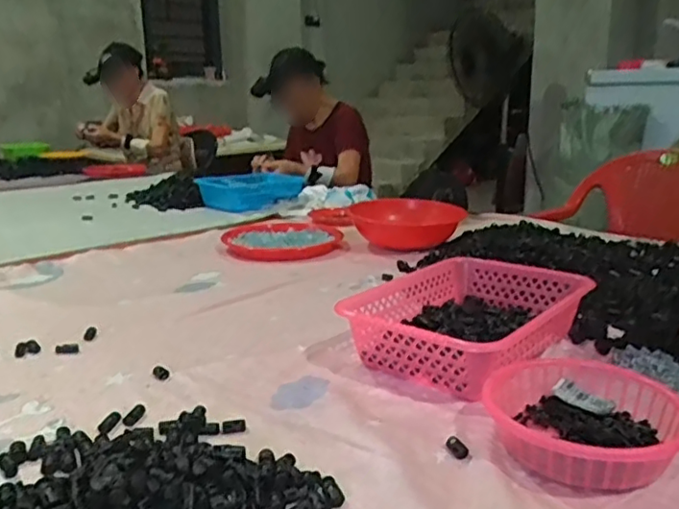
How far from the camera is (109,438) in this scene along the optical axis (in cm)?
56.5

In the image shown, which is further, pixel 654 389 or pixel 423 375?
pixel 423 375

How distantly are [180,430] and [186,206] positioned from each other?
3.690ft

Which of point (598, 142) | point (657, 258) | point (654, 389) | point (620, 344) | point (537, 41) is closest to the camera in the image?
point (654, 389)

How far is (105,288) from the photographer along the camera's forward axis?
1.01 m

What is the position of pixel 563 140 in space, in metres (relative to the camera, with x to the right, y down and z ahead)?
(0.796, -0.405, 2.178)

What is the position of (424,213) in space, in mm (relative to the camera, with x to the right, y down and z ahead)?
(173, -84, 1254)

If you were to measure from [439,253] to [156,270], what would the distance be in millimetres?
515

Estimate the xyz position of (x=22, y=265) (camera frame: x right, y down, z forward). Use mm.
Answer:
(-562, 20, 1085)

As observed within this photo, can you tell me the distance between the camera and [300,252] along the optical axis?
1146mm

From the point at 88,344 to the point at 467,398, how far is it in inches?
18.85

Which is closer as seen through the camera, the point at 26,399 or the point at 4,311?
the point at 26,399

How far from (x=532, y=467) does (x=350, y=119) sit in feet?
4.80

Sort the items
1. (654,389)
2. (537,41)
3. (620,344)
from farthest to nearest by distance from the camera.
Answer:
1. (537,41)
2. (620,344)
3. (654,389)

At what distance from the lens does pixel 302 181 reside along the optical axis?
173.8 centimetres

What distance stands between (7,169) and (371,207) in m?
1.60

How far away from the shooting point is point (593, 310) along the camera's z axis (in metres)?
0.85

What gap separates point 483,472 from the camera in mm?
510

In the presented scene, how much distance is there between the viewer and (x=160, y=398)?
643 mm

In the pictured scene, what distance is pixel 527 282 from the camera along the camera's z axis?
0.83 metres

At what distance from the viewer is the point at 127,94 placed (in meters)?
2.33

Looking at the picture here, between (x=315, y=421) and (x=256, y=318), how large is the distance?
0.30m

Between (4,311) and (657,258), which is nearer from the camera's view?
(4,311)
